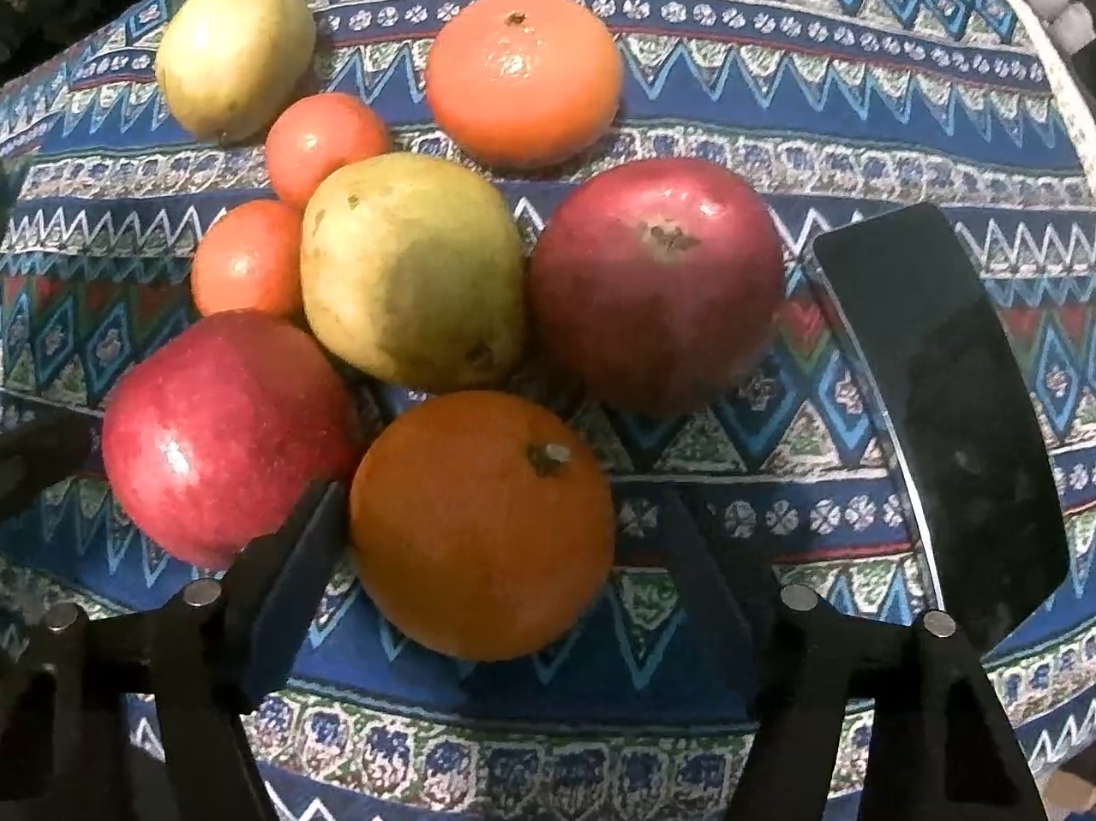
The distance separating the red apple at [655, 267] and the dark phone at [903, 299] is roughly 4 in.
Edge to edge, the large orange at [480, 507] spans 2 in.
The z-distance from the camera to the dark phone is 5 in.
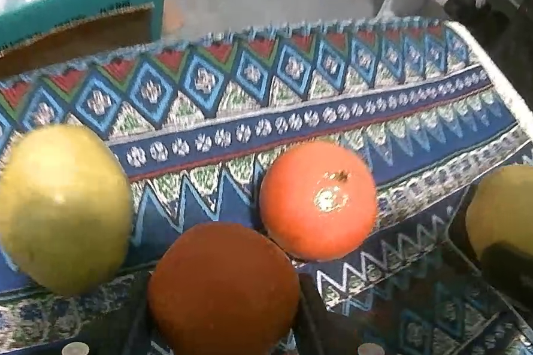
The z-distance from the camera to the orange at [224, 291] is 4 in.
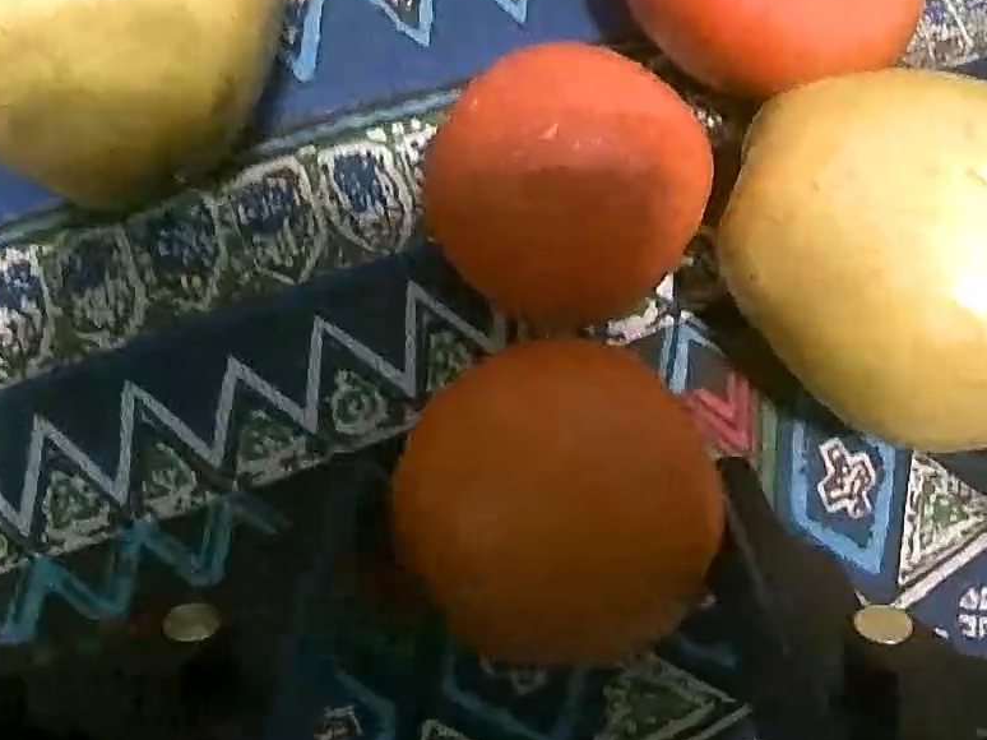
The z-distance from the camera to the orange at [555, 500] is 4 in.
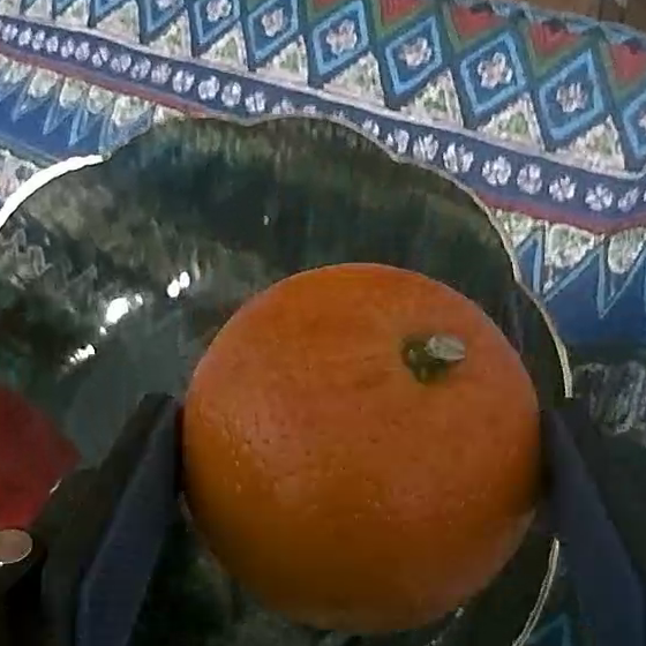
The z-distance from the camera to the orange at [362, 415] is 4 in.
